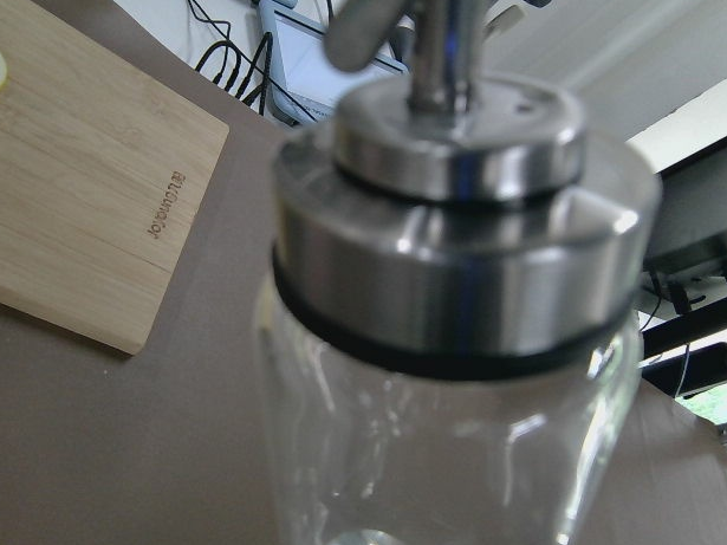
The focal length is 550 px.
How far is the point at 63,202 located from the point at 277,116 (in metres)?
0.39

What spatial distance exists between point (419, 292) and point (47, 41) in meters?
0.35

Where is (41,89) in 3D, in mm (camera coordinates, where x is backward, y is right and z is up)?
(-406, -240, 137)

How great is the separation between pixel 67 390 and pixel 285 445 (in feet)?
0.48

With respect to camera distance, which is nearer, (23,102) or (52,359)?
(52,359)

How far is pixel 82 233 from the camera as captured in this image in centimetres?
37.6

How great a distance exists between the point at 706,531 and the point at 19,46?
0.99 meters

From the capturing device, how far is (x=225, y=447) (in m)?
0.39

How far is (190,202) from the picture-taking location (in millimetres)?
447

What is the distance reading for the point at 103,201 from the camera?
397 mm

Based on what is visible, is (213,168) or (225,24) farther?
(225,24)

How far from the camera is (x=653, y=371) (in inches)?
35.72

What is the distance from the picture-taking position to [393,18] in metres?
0.25

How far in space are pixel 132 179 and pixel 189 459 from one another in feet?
0.70

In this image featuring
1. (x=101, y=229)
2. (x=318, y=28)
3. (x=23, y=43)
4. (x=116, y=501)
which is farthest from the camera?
(x=318, y=28)

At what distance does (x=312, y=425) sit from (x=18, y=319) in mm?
200

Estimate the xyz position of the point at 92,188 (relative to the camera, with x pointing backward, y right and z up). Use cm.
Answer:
(-39.6, -19.7, 6.1)

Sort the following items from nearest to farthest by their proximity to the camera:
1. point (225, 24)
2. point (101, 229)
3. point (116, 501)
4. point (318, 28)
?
1. point (116, 501)
2. point (101, 229)
3. point (225, 24)
4. point (318, 28)

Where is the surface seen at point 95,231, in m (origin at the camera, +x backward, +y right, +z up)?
(-0.383, -0.189, 0.029)

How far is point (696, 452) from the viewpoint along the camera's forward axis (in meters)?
0.87

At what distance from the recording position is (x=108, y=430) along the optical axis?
0.35m

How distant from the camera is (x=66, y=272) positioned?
0.36 m
